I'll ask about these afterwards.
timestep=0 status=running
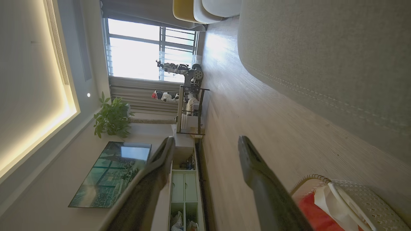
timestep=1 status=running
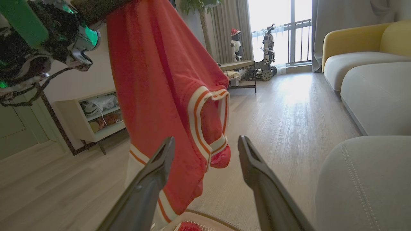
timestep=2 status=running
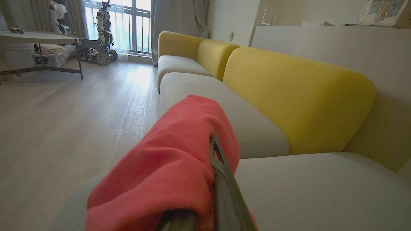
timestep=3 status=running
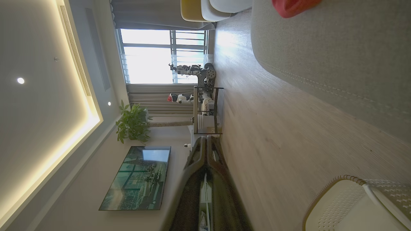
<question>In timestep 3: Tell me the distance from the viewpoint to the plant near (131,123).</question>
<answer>roughly 3.22 metres</answer>
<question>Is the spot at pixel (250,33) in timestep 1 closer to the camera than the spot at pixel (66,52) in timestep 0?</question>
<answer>no</answer>
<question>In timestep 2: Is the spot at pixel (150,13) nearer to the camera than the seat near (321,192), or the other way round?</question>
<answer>the seat near (321,192)</answer>
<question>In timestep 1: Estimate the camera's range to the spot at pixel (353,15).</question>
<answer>roughly 2.40 metres</answer>
